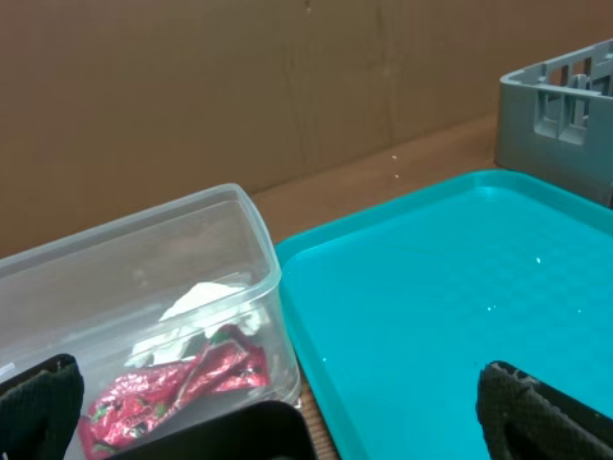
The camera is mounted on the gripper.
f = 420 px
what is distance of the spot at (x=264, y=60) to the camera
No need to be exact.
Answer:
550 millimeters.
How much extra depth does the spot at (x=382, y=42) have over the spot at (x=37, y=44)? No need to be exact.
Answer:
123 millimeters.
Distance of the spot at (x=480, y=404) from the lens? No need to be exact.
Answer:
98 millimeters.
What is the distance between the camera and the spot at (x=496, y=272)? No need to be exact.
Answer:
361 millimeters.
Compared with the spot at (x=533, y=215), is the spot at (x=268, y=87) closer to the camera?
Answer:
No.
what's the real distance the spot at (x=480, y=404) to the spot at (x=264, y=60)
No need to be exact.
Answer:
533 millimeters.
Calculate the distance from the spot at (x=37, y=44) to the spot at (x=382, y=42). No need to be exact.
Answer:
442 millimeters.
